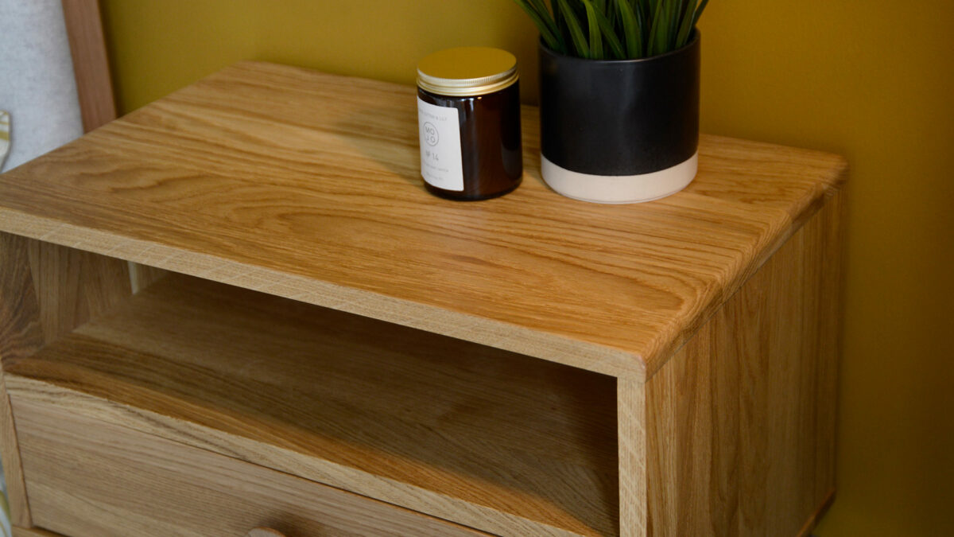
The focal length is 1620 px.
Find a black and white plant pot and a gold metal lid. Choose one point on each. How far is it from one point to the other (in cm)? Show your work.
Black and white plant pot: pixel (620, 125), depth ≈ 107.4 cm
Gold metal lid: pixel (467, 71), depth ≈ 109.3 cm
Gap in the image plane ≈ 10.8 cm
Depth gap = 109.3 - 107.4 = 1.9 cm
Straight-line distance = √(gap in the image plane² + depth gap²) = √(10.8² + 1.9²) = 11.0 cm
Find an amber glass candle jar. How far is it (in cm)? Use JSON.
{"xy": [469, 123], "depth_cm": 108.9}
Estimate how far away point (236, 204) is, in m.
1.147
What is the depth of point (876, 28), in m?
1.141
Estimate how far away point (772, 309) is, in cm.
111.2
